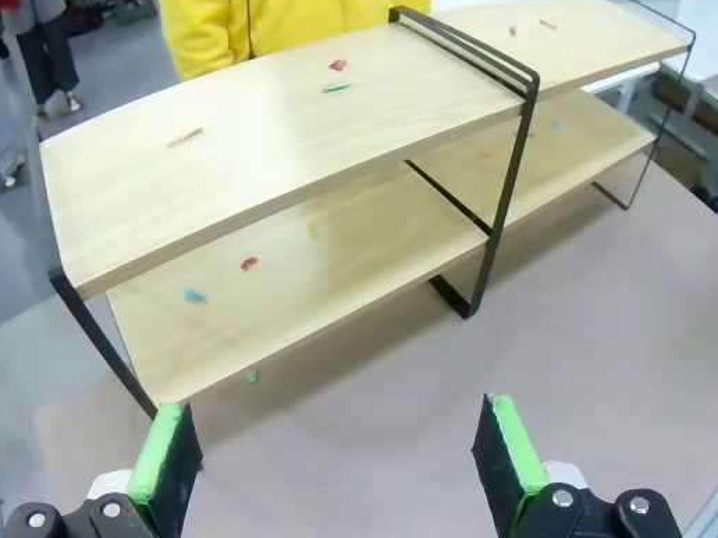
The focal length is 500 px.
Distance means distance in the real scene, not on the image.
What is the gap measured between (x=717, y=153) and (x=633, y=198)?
242.2 cm

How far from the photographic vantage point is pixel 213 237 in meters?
0.322

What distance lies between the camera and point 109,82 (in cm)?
293.7

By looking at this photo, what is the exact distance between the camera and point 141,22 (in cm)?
362.8

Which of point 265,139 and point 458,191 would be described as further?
point 458,191

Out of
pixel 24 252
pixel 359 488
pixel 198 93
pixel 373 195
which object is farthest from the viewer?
pixel 24 252

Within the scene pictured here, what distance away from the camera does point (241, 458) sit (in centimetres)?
54.6

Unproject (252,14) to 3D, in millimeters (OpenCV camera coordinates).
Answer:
(-171, -423, 751)

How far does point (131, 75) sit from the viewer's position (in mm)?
2989

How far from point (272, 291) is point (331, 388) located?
0.171m

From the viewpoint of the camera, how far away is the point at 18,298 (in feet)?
5.760

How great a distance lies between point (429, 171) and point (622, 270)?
14.66 inches

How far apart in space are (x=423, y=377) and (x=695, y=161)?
2.597 meters

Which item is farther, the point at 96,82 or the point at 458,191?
the point at 96,82

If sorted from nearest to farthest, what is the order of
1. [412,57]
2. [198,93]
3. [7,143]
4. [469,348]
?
[198,93], [412,57], [469,348], [7,143]

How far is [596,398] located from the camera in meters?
0.599

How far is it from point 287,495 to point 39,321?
5.391 feet

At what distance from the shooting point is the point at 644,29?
0.578m

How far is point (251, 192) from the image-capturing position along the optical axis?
1.096 feet

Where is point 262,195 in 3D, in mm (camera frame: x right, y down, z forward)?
(-64, -50, 332)

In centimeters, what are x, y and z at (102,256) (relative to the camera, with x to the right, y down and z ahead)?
(-16.5, -0.9, 29.6)

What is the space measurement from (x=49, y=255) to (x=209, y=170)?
0.424 ft

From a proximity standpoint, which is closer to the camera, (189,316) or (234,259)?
(189,316)
